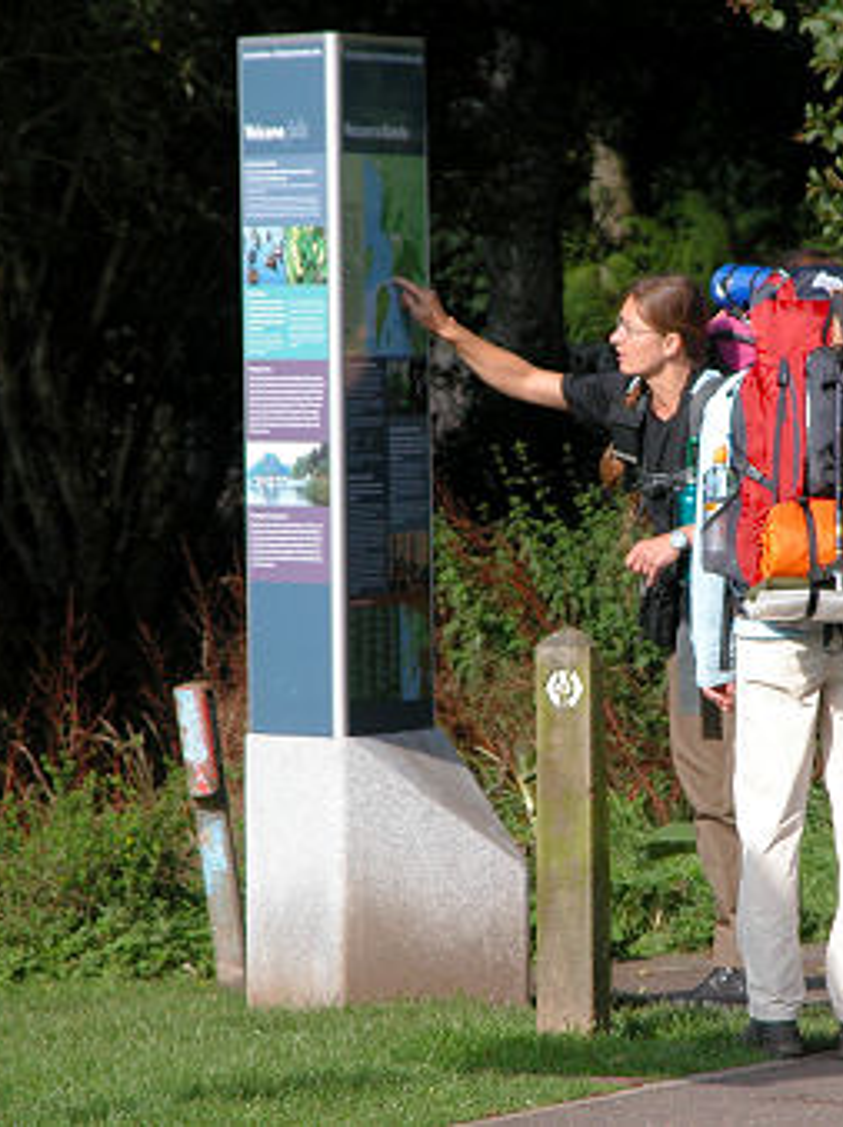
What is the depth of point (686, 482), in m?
15.797
